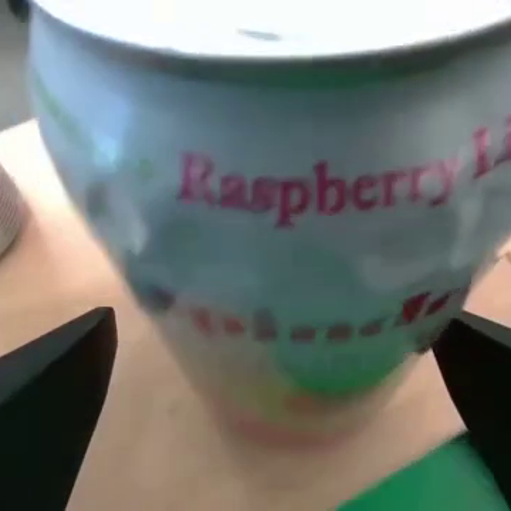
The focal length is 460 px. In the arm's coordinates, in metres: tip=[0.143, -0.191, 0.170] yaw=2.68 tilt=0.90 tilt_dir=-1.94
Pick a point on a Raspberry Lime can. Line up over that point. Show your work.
Raspberry Lime can: at (308, 213)
Spot straight below the gripper: (287, 333)
Offset right in the image: about 0.004 m
Offset up in the image: about -0.011 m (measured in the arm's xy plane; from this camera angle, the point appears above the landing spot)
Image right, in the arm's axes = (cos(yaw), sin(yaw)) = (cos(2.68), sin(2.68)) = (-0.895, 0.445)
Image up, in the arm's axes = (-sin(yaw), cos(yaw)) = (-0.445, -0.895)
Move = offset right * image right + offset up * image up = 0.004 * (-0.895, 0.445) + (-0.011) * (-0.445, -0.895) = (0.001, 0.012) m
Target = tip + move = (0.143, -0.191) + (0.001, 0.012) = (0.144, -0.179) m
Distance to move = sqrt(0.001^2 + 0.012^2) = 0.012 m
Lined up before the move (within 0.02 m)? 0.012 < 0.02, so yes
